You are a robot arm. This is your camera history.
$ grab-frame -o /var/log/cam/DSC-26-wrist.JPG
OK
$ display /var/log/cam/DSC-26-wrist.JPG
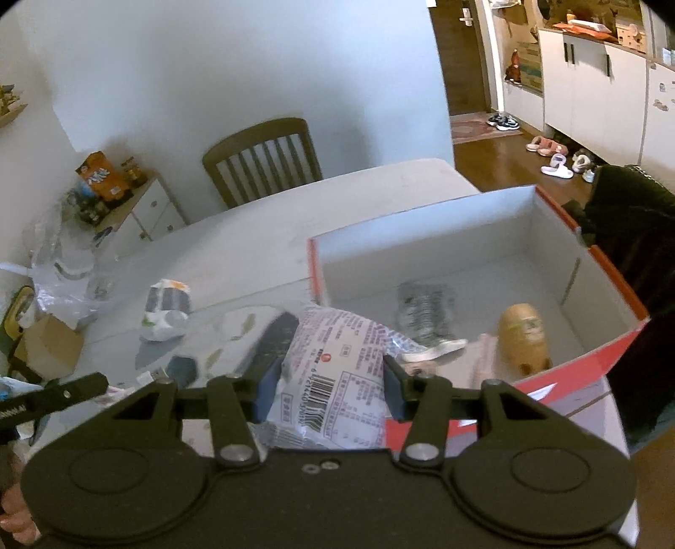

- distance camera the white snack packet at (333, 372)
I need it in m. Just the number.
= 0.130
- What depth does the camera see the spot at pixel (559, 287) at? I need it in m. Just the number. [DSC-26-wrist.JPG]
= 0.297
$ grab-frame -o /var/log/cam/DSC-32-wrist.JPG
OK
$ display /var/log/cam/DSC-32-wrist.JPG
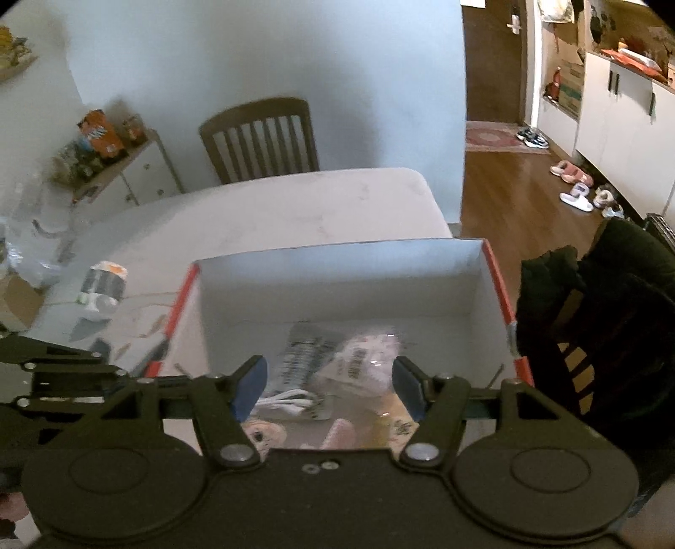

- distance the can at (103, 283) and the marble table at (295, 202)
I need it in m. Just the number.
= 0.363
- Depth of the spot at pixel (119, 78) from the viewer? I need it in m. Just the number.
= 0.885
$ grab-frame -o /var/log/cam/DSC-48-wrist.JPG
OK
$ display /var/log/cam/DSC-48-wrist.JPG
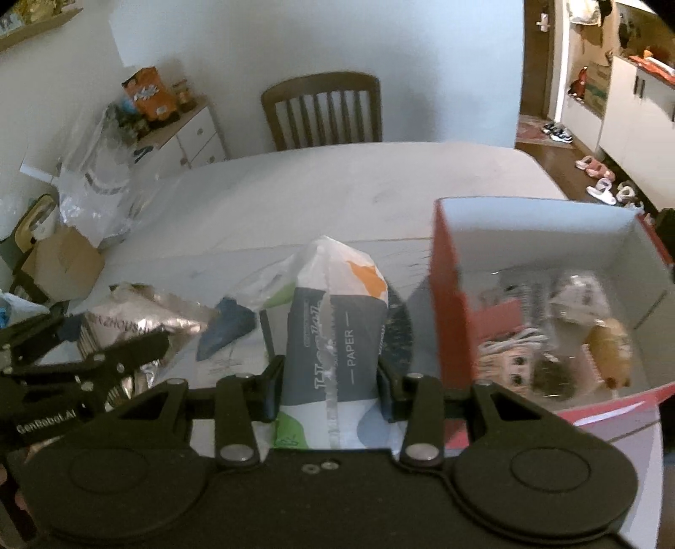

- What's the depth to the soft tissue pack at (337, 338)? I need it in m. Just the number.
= 0.112
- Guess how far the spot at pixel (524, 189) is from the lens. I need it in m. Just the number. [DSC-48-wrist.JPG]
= 0.441
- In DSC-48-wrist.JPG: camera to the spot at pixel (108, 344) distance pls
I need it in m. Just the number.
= 0.147
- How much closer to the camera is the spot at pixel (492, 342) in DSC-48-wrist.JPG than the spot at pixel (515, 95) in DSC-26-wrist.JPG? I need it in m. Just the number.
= 1.750
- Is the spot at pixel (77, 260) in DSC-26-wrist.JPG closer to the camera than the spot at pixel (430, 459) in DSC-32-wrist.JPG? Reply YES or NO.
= NO
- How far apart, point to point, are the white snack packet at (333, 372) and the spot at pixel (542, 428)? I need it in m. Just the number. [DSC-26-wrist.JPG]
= 0.089
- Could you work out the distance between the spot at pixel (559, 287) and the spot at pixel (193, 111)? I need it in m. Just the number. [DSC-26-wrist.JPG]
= 1.310
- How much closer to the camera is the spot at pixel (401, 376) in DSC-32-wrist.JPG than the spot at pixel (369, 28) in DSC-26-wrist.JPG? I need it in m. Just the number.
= 0.753
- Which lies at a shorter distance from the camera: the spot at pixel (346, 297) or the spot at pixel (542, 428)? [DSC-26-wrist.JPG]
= spot at pixel (542, 428)
